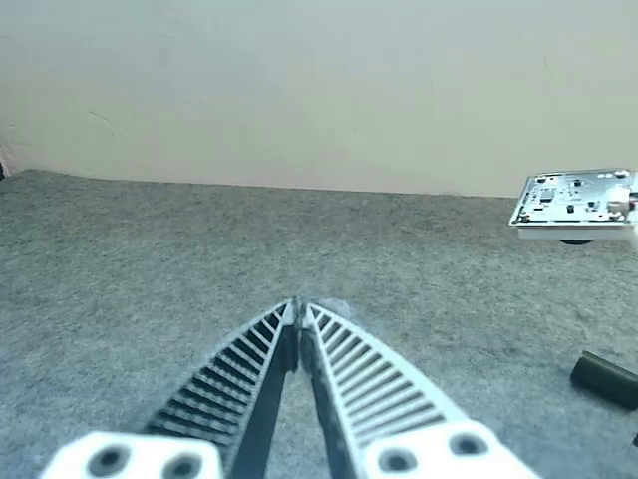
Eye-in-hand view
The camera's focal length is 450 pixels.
### Estimate how far from the lens the point at <407, 353> is. Give it in centimetres. A rough figure will do.
28

### Estimate how far from the lens the sleeve located at <602, 379> is. Give it in centimetres. A rough figure will do.
25

### Estimate how far from the lens the point at <351, 111> is. Give it in centimetres. A rough figure will do.
44

### Estimate how far from the lens the point at <289, 430> is. Give it in centimetres. A rough figure will do.
24

### Estimate how far from the lens the point at <59, 265> is. Give it in centimetres. A rough figure will do.
38

### Estimate how far from the lens the point at <540, 415> is. Give it in centimetres. A rough figure will do.
24

### Tell me the distance between the point at <552, 372> and the point at <540, 415>. Give it in centimetres. A rough figure will do.
3

### camera-to-point at <572, 22> minus camera-to-point at <552, 372>? Give it in centimetres. A rough figure will do.
10

